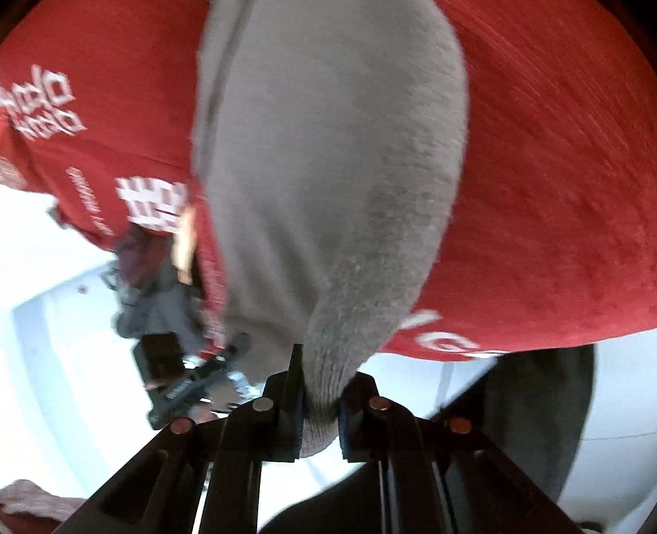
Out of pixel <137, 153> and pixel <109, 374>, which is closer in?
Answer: Pixel <137, 153>.
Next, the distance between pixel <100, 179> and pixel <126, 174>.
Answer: About 10.1 centimeters.
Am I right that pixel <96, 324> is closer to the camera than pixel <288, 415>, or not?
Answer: No.
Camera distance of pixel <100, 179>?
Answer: About 54.1 centimeters.
